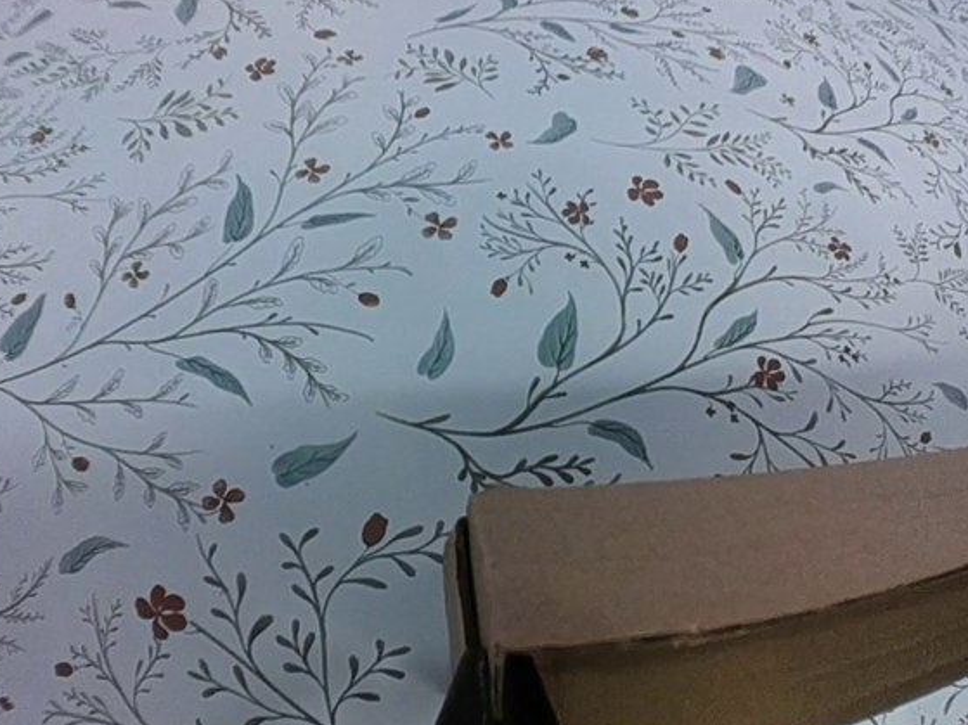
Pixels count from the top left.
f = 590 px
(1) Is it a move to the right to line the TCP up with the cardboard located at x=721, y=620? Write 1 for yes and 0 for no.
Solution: 1
